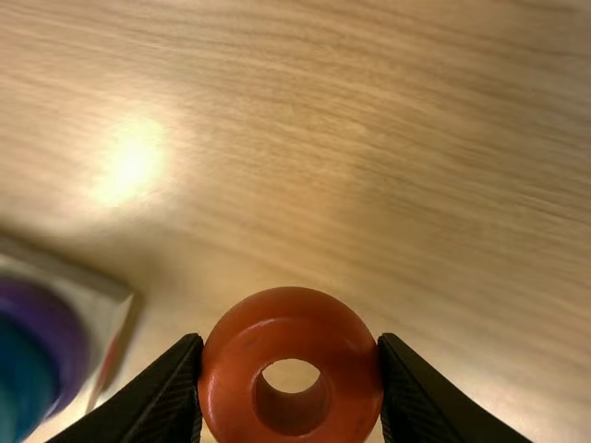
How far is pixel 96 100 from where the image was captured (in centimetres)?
16.0

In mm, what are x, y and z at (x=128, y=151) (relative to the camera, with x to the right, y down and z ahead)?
(-75, -33, 167)

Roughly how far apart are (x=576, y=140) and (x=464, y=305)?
9.2cm

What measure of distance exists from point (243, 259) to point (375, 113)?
0.308ft

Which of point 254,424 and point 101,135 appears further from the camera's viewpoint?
point 101,135

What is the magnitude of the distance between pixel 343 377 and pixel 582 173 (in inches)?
6.32

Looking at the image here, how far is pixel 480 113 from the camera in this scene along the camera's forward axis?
0.514 feet

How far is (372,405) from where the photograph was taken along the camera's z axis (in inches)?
3.15

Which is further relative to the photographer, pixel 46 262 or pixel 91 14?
pixel 46 262

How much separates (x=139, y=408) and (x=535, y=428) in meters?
0.239

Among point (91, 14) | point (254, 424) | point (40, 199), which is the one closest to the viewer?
point (254, 424)

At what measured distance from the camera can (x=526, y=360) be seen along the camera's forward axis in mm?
195

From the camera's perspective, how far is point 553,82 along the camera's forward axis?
0.499 feet

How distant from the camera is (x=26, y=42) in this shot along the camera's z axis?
0.504 ft

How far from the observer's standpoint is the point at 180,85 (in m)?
0.157

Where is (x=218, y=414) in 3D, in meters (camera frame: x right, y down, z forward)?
(-0.015, 0.042, 0.077)

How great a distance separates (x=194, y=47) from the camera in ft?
0.500
